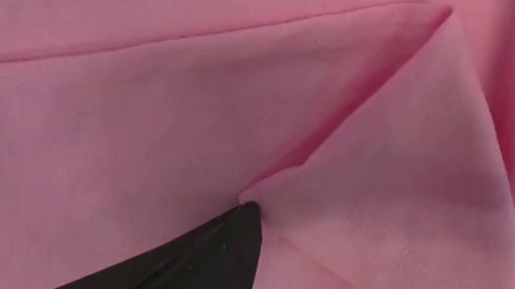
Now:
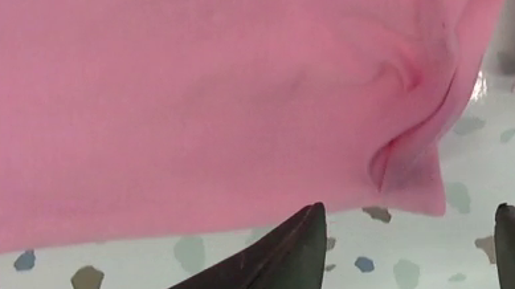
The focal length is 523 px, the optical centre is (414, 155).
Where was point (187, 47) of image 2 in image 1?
hidden
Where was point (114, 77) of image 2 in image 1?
out of view
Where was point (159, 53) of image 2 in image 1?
hidden
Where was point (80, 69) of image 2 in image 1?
out of view
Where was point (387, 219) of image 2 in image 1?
out of view
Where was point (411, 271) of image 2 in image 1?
out of view
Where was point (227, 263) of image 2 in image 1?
on the gripper
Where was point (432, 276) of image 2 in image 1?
out of view
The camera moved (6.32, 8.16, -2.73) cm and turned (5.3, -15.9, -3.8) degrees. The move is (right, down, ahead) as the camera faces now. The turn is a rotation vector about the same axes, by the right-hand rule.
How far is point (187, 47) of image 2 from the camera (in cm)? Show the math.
Match in image 1: hidden, so can't triangulate
Estimated depth ≈ 19.1 cm
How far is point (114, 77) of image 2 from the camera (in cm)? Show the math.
Match in image 1: out of view, so can't triangulate
Estimated depth ≈ 19.0 cm
